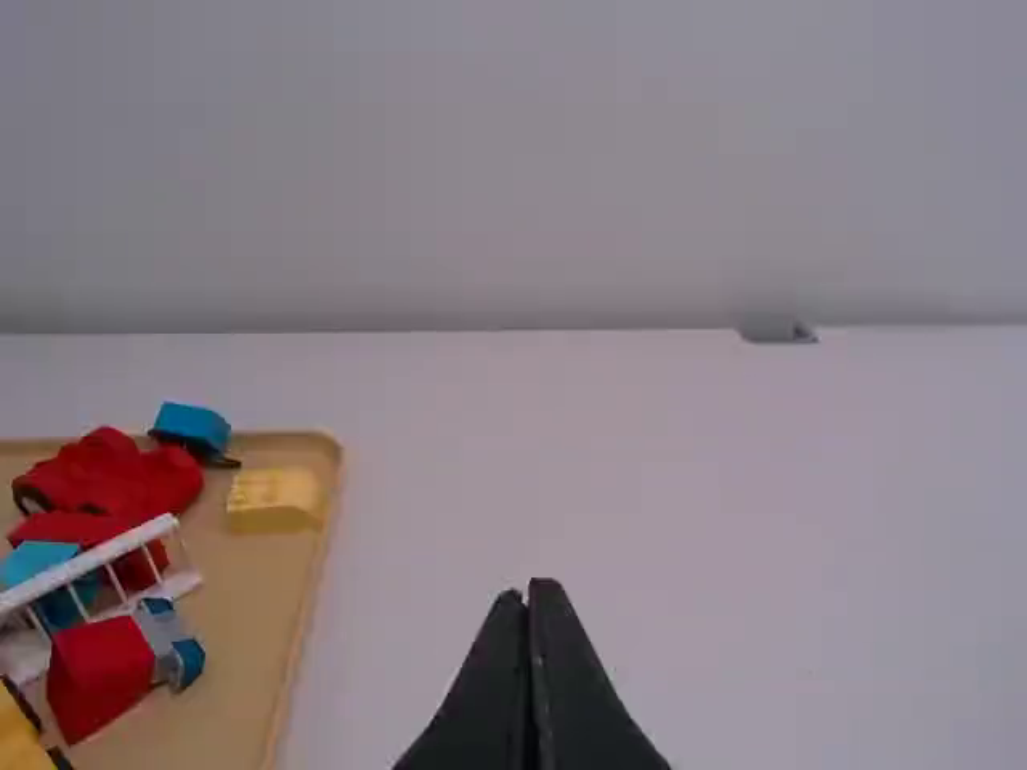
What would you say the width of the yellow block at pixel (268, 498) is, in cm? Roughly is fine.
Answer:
About 5 centimeters, judging by the image.
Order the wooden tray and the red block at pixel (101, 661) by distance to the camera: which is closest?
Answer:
The red block is closest.
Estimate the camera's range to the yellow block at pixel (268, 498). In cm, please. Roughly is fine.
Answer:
The yellow block at pixel (268, 498) sits about 35 centimeters away.
